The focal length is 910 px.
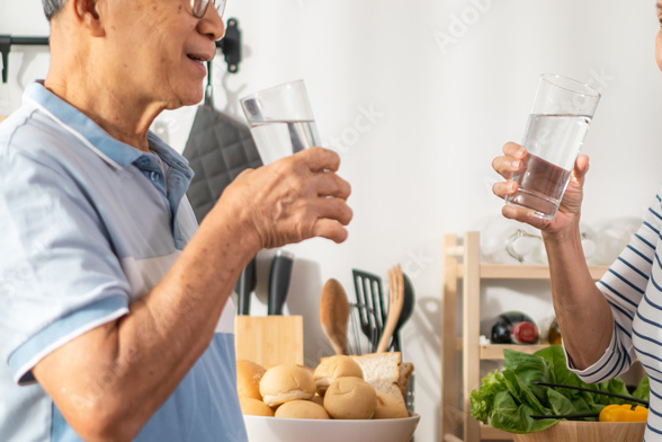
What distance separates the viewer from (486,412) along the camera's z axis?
67.6 inches

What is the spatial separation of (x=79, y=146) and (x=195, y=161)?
104cm

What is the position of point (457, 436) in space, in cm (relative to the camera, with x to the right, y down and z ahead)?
(28, 47, 199)

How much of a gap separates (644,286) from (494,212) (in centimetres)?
76

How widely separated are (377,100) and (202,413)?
1214 mm

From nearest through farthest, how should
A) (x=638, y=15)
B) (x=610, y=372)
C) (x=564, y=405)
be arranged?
(x=610, y=372), (x=564, y=405), (x=638, y=15)

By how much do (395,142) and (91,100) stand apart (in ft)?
3.81

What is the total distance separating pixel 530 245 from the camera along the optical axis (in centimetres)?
203

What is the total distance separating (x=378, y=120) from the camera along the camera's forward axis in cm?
208

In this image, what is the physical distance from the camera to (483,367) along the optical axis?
6.79ft

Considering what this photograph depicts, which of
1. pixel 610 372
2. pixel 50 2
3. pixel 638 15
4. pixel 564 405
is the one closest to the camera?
pixel 50 2

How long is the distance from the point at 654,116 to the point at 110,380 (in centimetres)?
165

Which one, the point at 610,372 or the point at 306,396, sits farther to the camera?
the point at 306,396

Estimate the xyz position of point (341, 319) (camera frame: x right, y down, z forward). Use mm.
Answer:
(25, 211, 1984)

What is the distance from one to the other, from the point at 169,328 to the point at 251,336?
1.18m

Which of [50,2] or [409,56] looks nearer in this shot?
[50,2]

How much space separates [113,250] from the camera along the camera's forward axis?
924 mm

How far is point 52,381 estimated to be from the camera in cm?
80

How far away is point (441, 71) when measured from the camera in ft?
6.83

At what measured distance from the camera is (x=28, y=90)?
1.00 meters

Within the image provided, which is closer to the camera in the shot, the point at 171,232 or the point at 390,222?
the point at 171,232

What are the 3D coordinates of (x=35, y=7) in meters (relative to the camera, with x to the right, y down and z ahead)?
(-0.65, -0.47, 2.06)

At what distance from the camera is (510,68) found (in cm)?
208
